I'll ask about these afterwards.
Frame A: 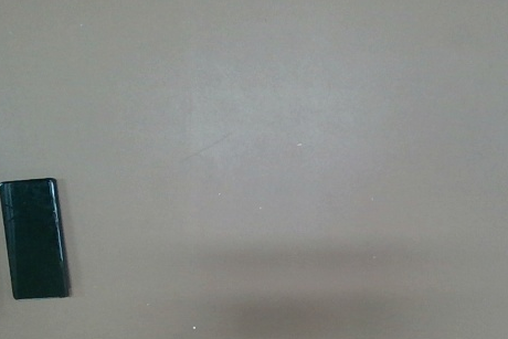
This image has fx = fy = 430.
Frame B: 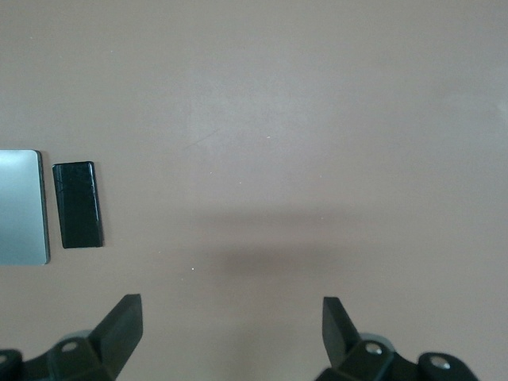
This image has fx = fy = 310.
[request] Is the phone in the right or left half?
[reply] Left.
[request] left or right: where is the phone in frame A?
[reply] Left.
